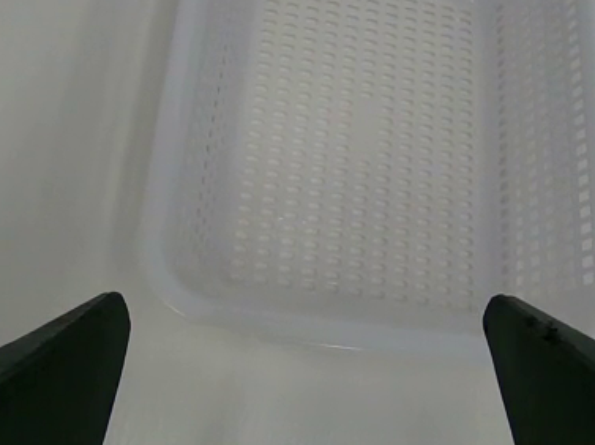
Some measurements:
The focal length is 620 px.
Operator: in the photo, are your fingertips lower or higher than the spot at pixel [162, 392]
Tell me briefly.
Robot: The fingertips are higher in the photo.
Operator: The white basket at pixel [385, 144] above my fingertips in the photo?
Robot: Yes.
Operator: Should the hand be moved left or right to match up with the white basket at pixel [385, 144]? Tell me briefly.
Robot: Right!
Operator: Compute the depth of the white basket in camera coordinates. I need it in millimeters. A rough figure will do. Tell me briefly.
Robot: Estimated at 454 mm.
